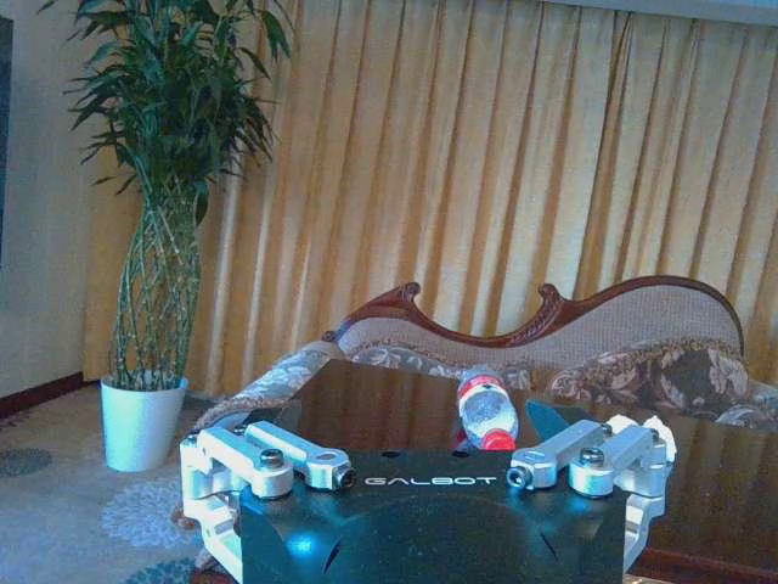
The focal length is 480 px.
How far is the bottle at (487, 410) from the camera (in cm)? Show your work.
Actual size ~ 6.3 cm
Edge pixels: (460, 420), (511, 403)
Size in the image = sqrt((511 - 460)**2 + (420 - 403)**2) = 54 px
Depth = focal length * actual size / size in the image = 480 * 6.3 / 54 = 56.0 cm
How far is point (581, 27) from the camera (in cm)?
238.4
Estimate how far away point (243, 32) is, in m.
2.443
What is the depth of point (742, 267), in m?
2.451
